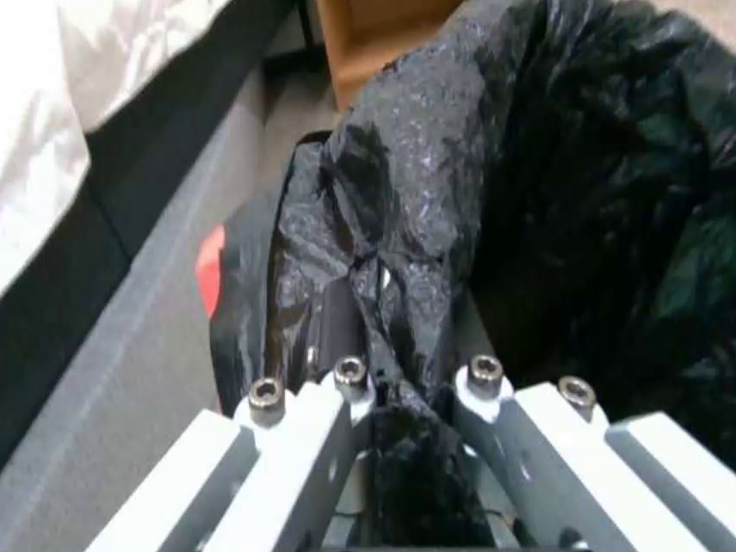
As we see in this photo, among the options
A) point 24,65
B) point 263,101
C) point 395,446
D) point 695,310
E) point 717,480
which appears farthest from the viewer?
point 263,101

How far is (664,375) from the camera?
20.7cm

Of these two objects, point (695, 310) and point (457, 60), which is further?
point (695, 310)

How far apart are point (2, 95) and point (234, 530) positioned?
32.9cm

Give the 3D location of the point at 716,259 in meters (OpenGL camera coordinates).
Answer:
(0.151, 0.005, -0.187)

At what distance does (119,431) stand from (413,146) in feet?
1.313

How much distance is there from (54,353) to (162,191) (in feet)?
0.699

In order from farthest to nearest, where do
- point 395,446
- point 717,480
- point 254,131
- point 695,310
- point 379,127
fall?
point 254,131 → point 695,310 → point 379,127 → point 395,446 → point 717,480

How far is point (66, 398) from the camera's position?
1.175 ft

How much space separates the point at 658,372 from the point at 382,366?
0.582 ft

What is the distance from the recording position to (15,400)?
0.321 metres

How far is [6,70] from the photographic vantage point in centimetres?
27.1

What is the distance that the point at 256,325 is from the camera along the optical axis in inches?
4.98

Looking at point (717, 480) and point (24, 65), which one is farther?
point (24, 65)

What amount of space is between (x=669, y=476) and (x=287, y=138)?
1058 mm

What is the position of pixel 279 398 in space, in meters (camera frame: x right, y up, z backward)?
(-0.019, -0.020, -0.089)

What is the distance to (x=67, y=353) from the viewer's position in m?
0.372

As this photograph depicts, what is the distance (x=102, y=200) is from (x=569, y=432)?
47.3cm

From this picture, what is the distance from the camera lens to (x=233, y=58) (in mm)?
732

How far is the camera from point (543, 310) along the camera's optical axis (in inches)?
8.32

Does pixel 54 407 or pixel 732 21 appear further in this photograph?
pixel 732 21

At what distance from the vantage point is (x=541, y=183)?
0.621 feet

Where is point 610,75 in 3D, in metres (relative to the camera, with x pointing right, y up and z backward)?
(0.098, 0.061, -0.172)
